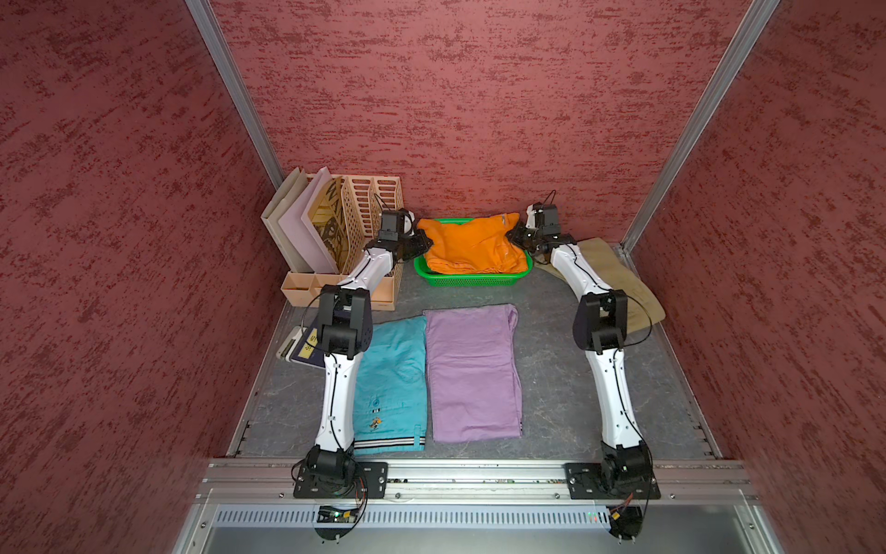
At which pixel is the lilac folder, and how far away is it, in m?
(314, 257), 0.975 m
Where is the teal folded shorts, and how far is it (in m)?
(390, 412), 0.823 m
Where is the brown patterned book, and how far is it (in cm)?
(326, 217), 99.8 cm
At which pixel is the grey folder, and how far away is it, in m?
(271, 218), 0.865 m
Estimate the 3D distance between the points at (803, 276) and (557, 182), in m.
0.62
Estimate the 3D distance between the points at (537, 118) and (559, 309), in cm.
56.6
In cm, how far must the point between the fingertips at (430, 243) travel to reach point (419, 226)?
8.4
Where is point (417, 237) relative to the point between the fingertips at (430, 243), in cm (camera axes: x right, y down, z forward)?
-3.0, -0.7, -10.1
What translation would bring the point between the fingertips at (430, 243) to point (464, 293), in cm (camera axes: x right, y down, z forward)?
11.0, 16.2, 2.3
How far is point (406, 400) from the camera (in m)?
0.84
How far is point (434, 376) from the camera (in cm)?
89.4
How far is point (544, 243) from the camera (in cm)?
85.1
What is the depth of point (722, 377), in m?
0.84
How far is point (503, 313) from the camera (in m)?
1.02
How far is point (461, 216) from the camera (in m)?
1.18
